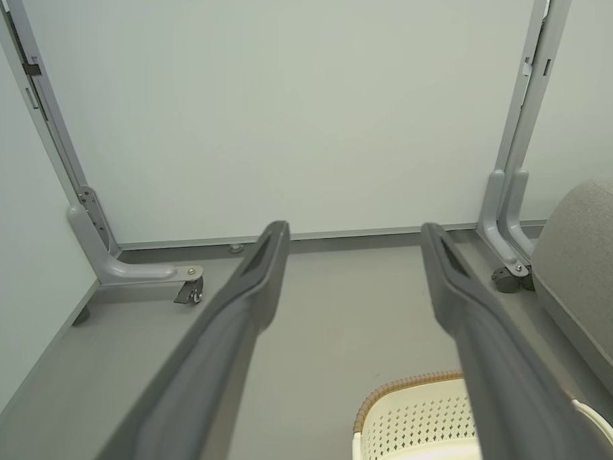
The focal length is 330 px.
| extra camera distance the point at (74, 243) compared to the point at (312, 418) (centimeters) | 12 |
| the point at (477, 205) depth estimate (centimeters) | 83 |
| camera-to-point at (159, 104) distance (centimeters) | 68 |
